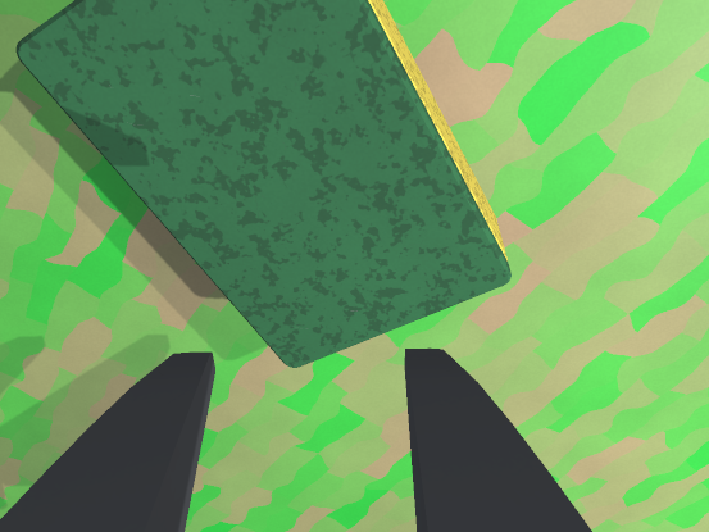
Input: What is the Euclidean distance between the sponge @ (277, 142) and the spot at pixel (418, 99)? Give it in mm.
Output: Around 35 millimetres.
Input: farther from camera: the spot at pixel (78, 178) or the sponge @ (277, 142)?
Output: The spot at pixel (78, 178).
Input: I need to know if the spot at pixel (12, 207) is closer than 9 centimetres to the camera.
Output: Nope.
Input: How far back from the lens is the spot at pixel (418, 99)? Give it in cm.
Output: Around 14.5 centimetres.
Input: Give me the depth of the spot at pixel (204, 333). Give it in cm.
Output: Around 23.0 centimetres.
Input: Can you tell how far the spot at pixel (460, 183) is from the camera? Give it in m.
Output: Around 0.156 metres.
